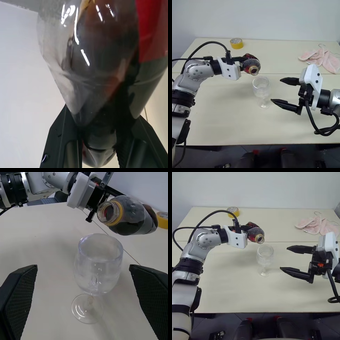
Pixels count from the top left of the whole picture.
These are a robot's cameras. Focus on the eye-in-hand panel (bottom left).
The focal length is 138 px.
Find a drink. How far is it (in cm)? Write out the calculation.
Pixel: (133, 220)
Opposite edges: (119, 234), (136, 200)
Apparent size = √((136 - 119)² + (234 - 200)²) = 38 px
Actual size ≈ 5.1 cm
Depth = focal length · actual size / apparent size = 138 · 5.1 / 38 = 18.5 cm
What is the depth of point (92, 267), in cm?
17.6
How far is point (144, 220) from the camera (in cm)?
18.8
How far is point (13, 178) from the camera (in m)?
0.27
